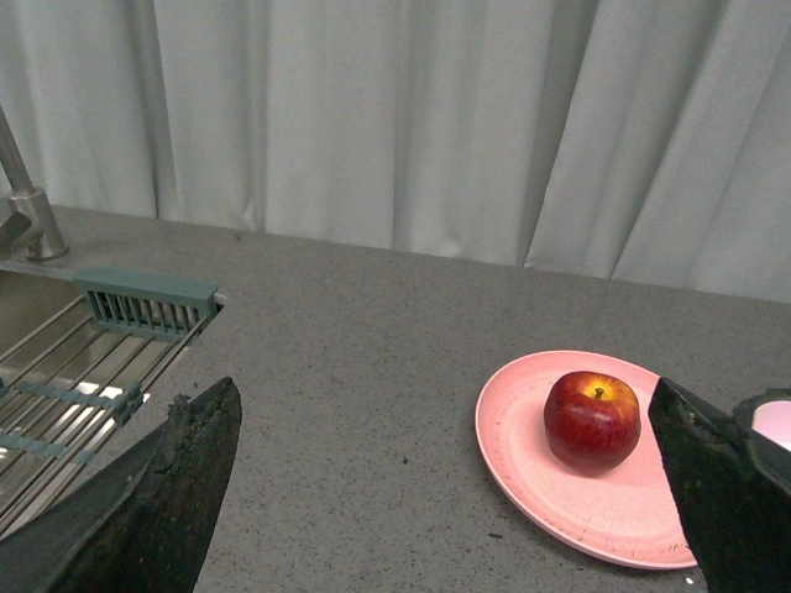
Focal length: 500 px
From the hand's current position, the apple is to the right.
The sideways correction needed to align the end effector with the plate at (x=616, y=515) is 16.7cm right.
The fingertips would come level with the apple after a forward move of 21.8cm.
The TCP, moving up or down in the tool frame to center on the apple, needs to go 20.1cm down.
Along the tool axis, the plate sits beyond the tool tip by 17.6cm.
